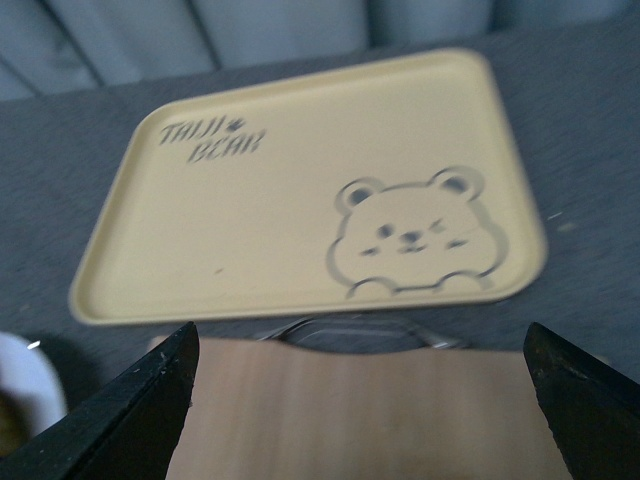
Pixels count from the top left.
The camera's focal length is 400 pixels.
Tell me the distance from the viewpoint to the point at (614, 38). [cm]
30.8 centimetres.
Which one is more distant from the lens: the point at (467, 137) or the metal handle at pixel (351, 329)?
The point at (467, 137).
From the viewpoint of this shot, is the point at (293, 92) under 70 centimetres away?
Yes.
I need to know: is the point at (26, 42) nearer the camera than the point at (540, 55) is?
No.
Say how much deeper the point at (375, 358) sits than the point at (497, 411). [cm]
2.6 centimetres.
